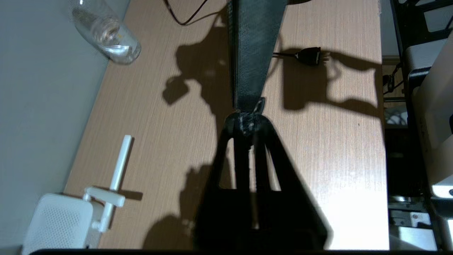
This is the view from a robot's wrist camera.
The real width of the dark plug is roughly 37 millimetres.
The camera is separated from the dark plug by 353 millimetres.
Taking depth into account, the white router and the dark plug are 444 millimetres apart.
